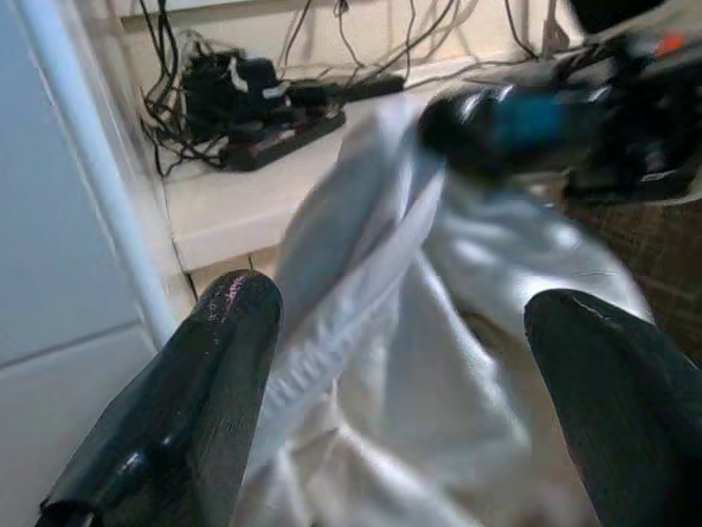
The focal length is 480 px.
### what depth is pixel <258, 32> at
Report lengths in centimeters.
85.5 cm

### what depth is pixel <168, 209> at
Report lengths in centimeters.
52.7 cm

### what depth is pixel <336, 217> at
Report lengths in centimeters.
15.1 cm

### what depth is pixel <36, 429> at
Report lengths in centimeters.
23.9 cm

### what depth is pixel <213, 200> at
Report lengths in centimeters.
53.5 cm

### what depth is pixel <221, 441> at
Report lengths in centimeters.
6.8 cm

